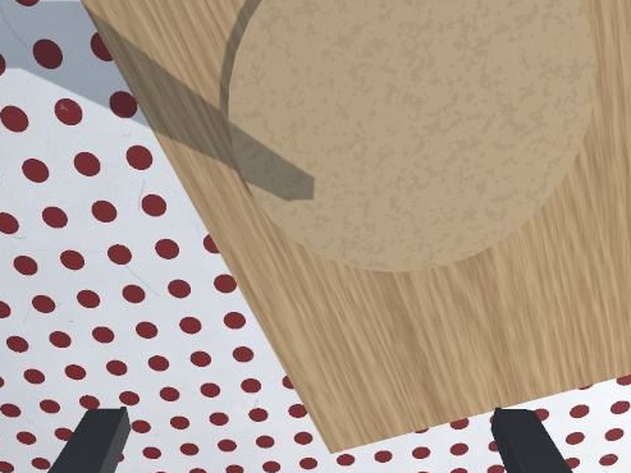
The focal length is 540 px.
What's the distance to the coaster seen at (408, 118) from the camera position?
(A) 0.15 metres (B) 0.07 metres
(A)
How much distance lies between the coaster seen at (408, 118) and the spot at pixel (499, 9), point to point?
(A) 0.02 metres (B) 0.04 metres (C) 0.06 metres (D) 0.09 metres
(B)
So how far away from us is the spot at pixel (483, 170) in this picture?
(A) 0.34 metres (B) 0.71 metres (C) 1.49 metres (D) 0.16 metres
(D)
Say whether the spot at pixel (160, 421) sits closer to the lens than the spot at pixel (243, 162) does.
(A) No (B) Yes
(A)
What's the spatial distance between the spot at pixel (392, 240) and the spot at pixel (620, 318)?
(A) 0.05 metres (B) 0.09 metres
(B)
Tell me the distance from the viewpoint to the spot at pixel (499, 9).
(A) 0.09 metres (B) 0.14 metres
(B)
